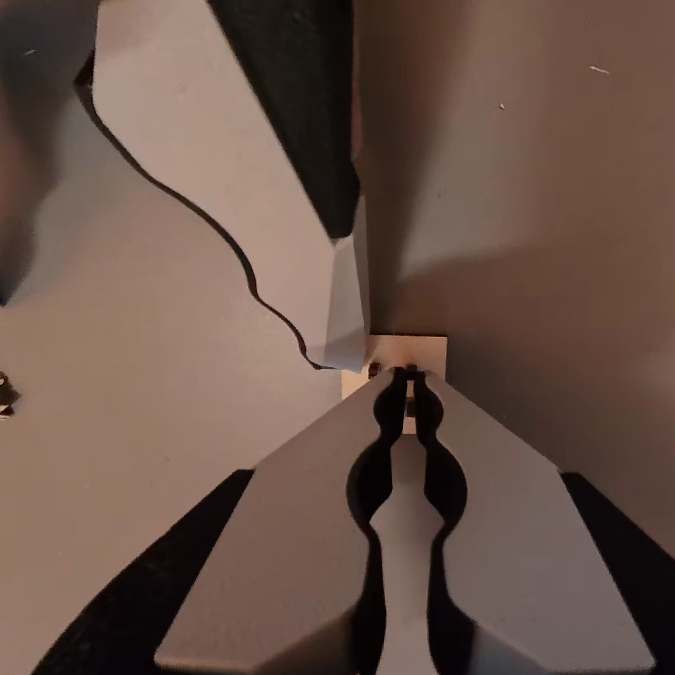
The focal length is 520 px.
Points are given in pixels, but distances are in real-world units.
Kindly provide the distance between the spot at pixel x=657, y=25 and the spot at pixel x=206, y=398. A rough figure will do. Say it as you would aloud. sixteen centimetres
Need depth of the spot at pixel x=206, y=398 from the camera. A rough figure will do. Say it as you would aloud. seventeen centimetres
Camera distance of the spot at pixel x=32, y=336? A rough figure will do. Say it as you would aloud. eighteen centimetres
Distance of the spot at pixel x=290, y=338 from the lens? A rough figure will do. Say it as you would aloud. sixteen centimetres
